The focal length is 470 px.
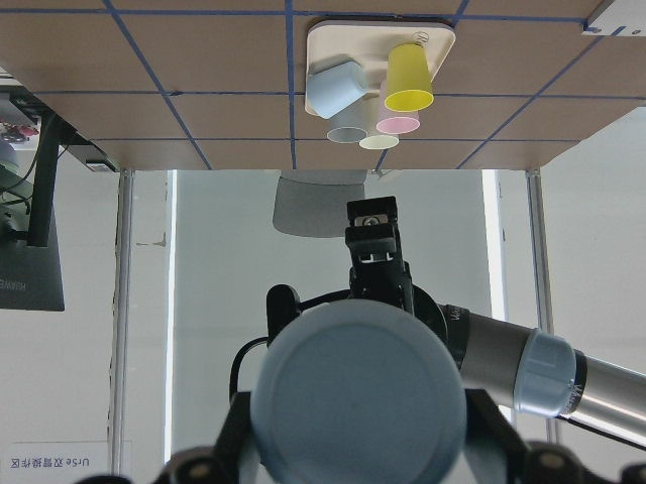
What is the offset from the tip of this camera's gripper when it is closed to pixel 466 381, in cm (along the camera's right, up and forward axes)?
(11.1, -6.4, 24.8)

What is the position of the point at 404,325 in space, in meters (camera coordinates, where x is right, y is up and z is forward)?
(0.023, -0.024, 0.137)

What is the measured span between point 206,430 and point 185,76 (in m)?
1.952

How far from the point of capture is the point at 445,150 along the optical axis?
122.3 centimetres

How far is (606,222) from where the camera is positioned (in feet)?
8.350

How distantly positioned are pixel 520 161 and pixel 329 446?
1355 millimetres

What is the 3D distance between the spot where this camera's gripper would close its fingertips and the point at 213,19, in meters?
0.645

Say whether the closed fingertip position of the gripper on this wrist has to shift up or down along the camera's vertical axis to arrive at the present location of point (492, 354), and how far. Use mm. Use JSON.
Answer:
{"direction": "down", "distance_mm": 39}

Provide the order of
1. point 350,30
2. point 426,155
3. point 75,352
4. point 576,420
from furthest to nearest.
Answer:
point 75,352
point 426,155
point 350,30
point 576,420

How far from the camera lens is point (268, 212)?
2454mm

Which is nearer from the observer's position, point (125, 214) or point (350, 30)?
point (350, 30)

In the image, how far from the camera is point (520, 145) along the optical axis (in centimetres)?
120.0

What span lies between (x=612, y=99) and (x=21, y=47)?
1.064 meters

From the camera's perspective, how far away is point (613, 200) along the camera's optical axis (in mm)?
2564

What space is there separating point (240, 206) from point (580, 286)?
1.851m

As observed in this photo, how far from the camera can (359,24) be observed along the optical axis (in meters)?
0.674

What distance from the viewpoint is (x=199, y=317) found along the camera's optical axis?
93.71 inches

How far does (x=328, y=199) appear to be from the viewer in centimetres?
206.8

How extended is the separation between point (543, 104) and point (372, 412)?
988 millimetres

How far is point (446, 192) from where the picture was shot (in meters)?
2.485

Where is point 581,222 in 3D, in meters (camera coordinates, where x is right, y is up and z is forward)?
(1.391, 0.107, 2.541)

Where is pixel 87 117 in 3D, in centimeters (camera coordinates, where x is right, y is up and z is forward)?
(-49.3, 25.9, 97.1)

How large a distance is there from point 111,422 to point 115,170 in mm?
681

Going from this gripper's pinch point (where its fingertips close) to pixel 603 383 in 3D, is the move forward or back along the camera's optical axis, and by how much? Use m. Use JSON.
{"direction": "forward", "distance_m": 0.279}

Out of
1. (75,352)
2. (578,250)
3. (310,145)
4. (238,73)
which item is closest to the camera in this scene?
(238,73)

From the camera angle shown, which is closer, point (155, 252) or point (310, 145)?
point (310, 145)

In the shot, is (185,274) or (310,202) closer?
(310,202)
